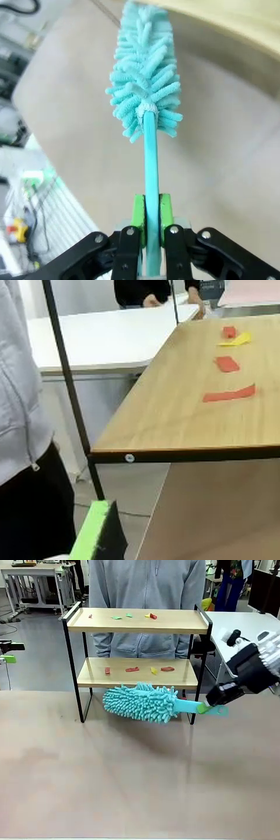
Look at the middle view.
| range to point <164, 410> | 42 cm. |
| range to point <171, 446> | 36 cm. |
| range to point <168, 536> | 49 cm. |
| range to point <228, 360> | 50 cm. |
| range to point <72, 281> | 222 cm. |
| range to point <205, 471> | 59 cm. |
